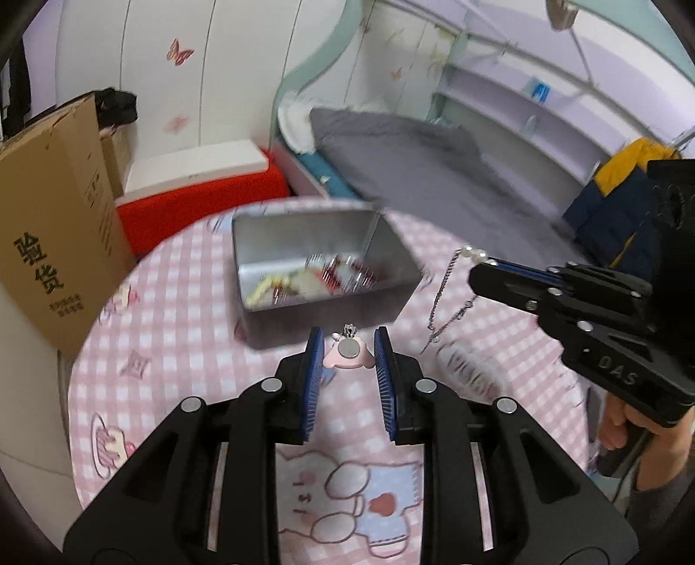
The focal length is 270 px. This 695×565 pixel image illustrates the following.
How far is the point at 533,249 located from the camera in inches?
32.36

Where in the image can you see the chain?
(436, 300)

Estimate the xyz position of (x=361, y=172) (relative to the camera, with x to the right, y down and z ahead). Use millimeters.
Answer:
(41, -335, 908)

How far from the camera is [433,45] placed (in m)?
1.22

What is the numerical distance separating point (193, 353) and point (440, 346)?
224mm

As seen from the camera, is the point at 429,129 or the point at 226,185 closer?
the point at 226,185

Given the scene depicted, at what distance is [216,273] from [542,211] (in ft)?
5.29

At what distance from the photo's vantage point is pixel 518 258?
2.494 feet

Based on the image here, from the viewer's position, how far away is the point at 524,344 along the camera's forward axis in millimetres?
268

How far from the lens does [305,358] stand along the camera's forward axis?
0.316 feet

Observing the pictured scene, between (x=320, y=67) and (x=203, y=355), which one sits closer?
(x=203, y=355)

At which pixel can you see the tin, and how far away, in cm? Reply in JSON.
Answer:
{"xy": [260, 278], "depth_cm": 24.9}

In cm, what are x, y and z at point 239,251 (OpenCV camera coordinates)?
(-10.1, -1.5, 23.2)

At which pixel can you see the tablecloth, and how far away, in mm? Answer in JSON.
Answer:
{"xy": [182, 347], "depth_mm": 182}

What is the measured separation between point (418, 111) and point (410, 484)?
1961 mm

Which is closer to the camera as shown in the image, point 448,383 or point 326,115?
point 448,383

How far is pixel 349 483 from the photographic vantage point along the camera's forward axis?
0.14m

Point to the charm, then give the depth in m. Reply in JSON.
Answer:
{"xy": [348, 353], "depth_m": 0.121}

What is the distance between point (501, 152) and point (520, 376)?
1.61 m

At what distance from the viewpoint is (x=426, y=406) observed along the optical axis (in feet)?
0.23

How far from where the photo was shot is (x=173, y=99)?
81.5 centimetres

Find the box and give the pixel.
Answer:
(52, 243)
